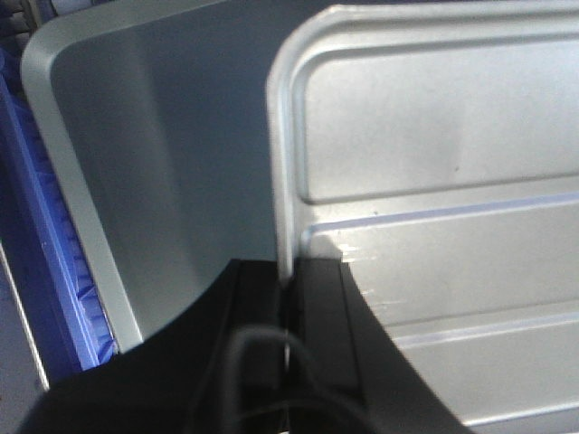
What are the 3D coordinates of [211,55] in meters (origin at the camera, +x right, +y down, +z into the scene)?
(-0.044, -0.091, 0.289)

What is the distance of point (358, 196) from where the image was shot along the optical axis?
127 mm

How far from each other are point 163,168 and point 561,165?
214mm

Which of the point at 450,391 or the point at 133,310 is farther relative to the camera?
the point at 133,310

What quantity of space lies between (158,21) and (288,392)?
26.7cm

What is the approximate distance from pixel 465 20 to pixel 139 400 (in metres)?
0.108

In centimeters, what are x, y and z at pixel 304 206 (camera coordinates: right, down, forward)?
(0.7, 0.3, 12.6)

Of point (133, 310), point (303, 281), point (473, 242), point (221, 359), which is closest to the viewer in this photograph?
point (221, 359)

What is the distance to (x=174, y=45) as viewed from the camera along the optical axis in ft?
0.939

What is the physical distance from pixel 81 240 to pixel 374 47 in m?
0.220

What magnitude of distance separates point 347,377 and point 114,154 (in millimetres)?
240

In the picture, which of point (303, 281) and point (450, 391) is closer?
point (303, 281)

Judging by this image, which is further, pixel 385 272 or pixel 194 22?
pixel 194 22

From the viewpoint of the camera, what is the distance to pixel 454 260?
137 millimetres

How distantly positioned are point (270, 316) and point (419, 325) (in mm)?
78

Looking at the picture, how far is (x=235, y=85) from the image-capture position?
0.951 ft

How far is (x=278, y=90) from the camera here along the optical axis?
0.353ft

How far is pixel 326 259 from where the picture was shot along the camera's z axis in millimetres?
118

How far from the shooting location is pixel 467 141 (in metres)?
0.126

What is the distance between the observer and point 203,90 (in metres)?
0.286

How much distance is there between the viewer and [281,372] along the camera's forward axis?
7.8 cm

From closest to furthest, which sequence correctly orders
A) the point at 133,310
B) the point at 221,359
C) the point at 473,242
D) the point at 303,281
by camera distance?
the point at 221,359 → the point at 303,281 → the point at 473,242 → the point at 133,310

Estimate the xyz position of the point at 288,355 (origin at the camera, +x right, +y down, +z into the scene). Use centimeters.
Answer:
(0.2, 2.9, 8.3)
